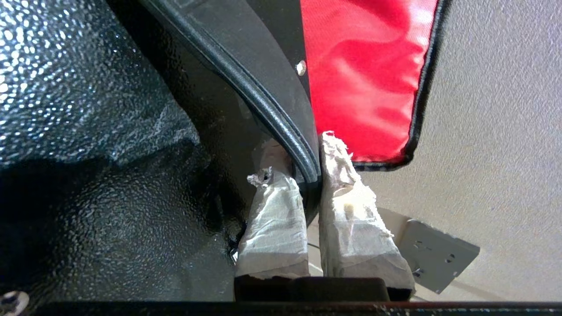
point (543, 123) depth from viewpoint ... 9 inches
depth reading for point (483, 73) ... 9 inches
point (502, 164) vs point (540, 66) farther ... point (502, 164)
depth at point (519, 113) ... 9 inches
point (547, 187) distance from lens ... 10 inches
